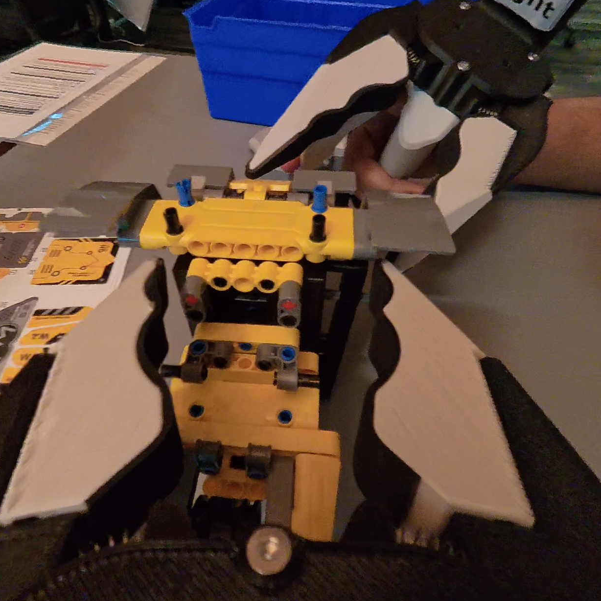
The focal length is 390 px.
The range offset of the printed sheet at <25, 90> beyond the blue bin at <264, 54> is 107 mm.
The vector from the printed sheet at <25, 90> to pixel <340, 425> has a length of 575 mm.
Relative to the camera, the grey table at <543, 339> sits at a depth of 263 mm.
